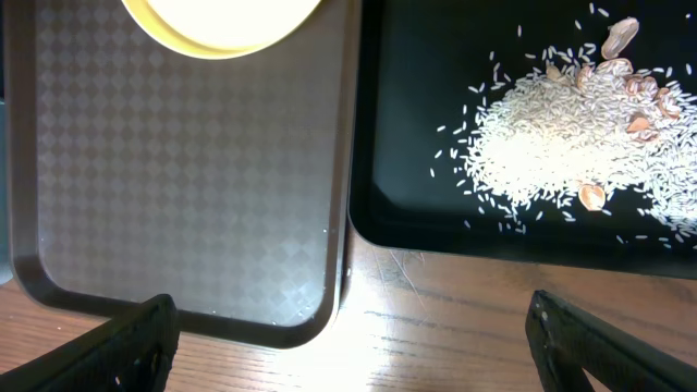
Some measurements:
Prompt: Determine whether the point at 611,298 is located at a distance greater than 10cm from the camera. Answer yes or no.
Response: yes

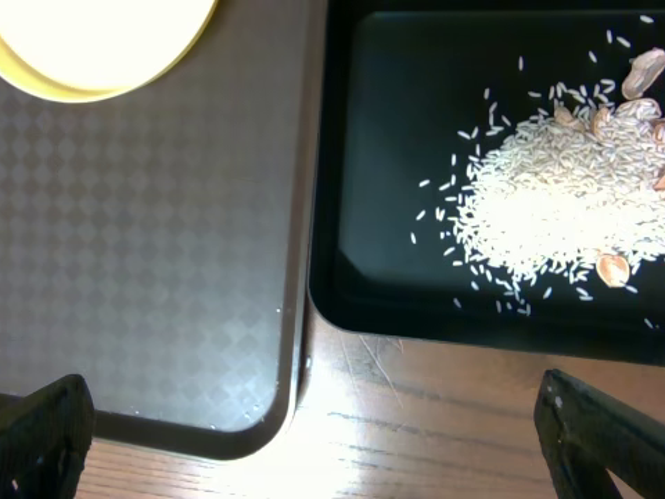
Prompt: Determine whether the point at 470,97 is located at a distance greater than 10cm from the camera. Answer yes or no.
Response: yes

